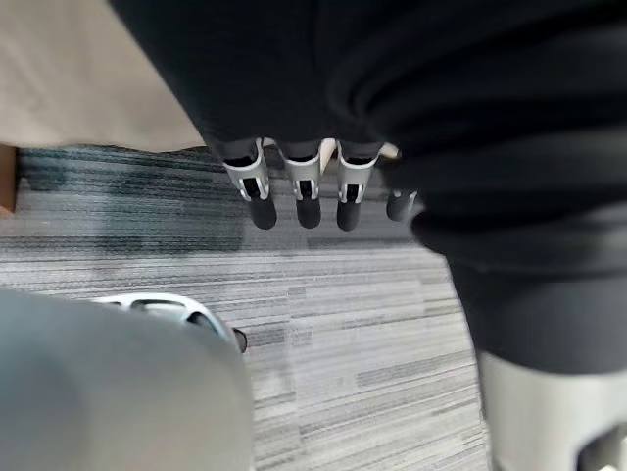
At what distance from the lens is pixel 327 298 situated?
69.1cm

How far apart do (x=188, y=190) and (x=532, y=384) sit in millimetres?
663

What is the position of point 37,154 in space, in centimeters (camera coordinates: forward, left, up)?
(54.3, 52.3, 16.6)

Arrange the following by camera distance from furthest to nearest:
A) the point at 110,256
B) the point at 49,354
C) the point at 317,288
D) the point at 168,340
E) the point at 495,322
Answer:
1. the point at 317,288
2. the point at 110,256
3. the point at 168,340
4. the point at 49,354
5. the point at 495,322

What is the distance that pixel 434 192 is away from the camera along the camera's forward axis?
63mm

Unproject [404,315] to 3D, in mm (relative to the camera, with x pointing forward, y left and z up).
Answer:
(764, -213, -182)

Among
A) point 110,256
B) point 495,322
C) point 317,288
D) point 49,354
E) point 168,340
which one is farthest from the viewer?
point 317,288

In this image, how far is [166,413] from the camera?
0.123 m

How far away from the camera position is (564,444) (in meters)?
0.062

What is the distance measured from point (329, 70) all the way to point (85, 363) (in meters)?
0.120

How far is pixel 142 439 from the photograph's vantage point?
111 mm

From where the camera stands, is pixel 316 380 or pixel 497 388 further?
pixel 316 380

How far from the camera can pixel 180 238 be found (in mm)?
604

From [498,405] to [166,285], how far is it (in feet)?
2.041

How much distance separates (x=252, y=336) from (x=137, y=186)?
380 mm

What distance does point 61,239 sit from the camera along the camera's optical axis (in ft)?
1.771

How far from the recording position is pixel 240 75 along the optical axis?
6.7 cm

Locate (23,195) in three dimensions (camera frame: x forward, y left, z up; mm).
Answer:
(528, 535, 88)

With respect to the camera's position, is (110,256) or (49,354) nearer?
(49,354)

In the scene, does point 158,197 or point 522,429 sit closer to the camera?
point 522,429

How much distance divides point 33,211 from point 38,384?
0.628m

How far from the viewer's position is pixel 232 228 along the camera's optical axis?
64.2cm

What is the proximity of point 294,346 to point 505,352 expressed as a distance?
0.623 meters
